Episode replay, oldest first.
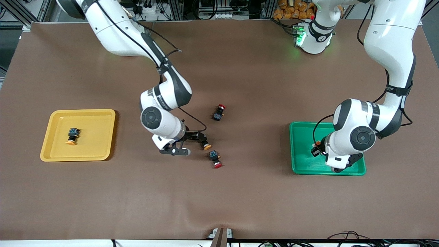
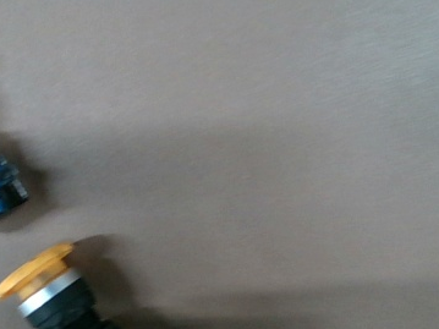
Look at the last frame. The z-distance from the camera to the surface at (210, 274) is 20.5 cm.
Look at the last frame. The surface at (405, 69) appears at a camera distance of 18.7 cm.
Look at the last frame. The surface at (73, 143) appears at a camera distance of 20.7 cm.
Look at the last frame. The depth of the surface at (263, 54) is 19.3 cm.
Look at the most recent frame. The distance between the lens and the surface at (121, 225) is 20.8 cm.
